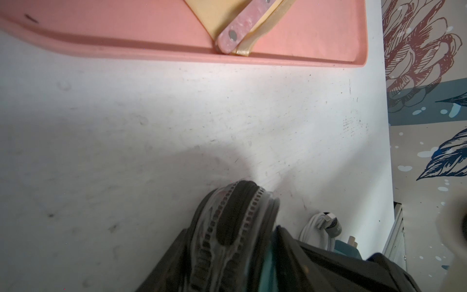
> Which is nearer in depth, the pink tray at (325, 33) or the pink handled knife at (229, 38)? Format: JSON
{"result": "pink handled knife"}
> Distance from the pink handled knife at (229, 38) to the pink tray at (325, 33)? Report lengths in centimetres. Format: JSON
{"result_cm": 15.9}
